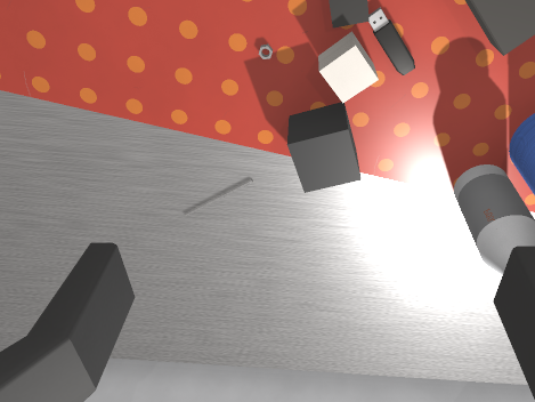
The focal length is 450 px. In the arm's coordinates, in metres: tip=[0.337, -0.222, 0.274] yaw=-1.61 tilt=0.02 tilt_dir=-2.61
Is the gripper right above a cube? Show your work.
Cube: pixel (347, 67)
Spot straight below the gripper: (308, 9)
Offset right in the picture ≈ 0.027 m
Offset up in the picture ≈ -0.032 m
Picture right, in the arm's axes = (cos(yaw), sin(yaw)) = (cos(-1.61), sin(-1.61)) = (-0.039, -0.999)
Picture up, in the arm's axes = (-sin(yaw), cos(yaw)) = (0.999, -0.039)
Move = offset right × picture right + offset up × picture up = 0.027 × (-0.039, -0.999) + (-0.032) × (0.999, -0.039) = (-0.033, -0.026) m
Goal = tip + move = (0.337, -0.222) + (-0.033, -0.026) = (0.304, -0.248) m
Distance to move = √((-0.033)² + (-0.026)²) = 0.042 m
Lined up (within 0.02 m)? 0.042 ≥ 0.02, so no
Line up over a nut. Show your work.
Nut: pixel (266, 47)
Spot straight below the gripper: (308, 9)
Offset right in the picture ≈ -0.033 m
Offset up in the picture ≈ -0.025 m
Picture right, in the arm's axes = (cos(yaw), sin(yaw)) = (cos(-1.61), sin(-1.61)) = (-0.039, -0.999)
Picture up, in the arm's axes = (-sin(yaw), cos(yaw)) = (0.999, -0.039)
Move = offset right × picture right + offset up × picture up = -0.033 × (-0.039, -0.999) + (-0.025) × (0.999, -0.039) = (-0.024, 0.034) m
Goal = tip + move = (0.337, -0.222) + (-0.024, 0.034) = (0.313, -0.188) m
Distance to move = √((-0.024)² + 0.034²) = 0.042 m
Lined up before moving (within 0.02 m)? 0.042 ≥ 0.02, so no
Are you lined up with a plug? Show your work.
Plug: pixel (391, 42)
Spot straight below the gripper: (308, 9)
Offset right in the picture ≈ 0.062 m
Offset up in the picture ≈ -0.022 m
Picture right, in the arm's axes = (cos(yaw), sin(yaw)) = (cos(-1.61), sin(-1.61)) = (-0.039, -0.999)
Picture up, in the arm's axes = (-sin(yaw), cos(yaw)) = (0.999, -0.039)
Move = offset right × picture right + offset up × picture up = 0.062 × (-0.039, -0.999) + (-0.022) × (0.999, -0.039) = (-0.024, -0.061) m
Goal = tip + move = (0.337, -0.222) + (-0.024, -0.061) = (0.313, -0.283) m
Distance to move = √((-0.024)² + (-0.061)²) = 0.066 m
Lined up (within 0.02 m)? 0.066 ≥ 0.02, so no
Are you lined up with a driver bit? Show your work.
Driver bit: pixel (219, 197)
Spot straight below the gripper: (308, 9)
Offset right in the picture ≈ -0.086 m
Offset up in the picture ≈ -0.171 m
Picture right, in the arm's axes = (cos(yaw), sin(yaw)) = (cos(-1.61), sin(-1.61)) = (-0.039, -0.999)
Picture up, in the arm's axes = (-sin(yaw), cos(yaw)) = (0.999, -0.039)
Move = offset right × picture right + offset up × picture up = -0.086 × (-0.039, -0.999) + (-0.171) × (0.999, -0.039) = (-0.167, 0.093) m
Goal = tip + move = (0.337, -0.222) + (-0.167, 0.093) = (0.170, -0.129) m
Distance to move = √((-0.167)² + 0.093²) = 0.191 m
Lined up (within 0.02 m)? 0.191 ≥ 0.02, so no
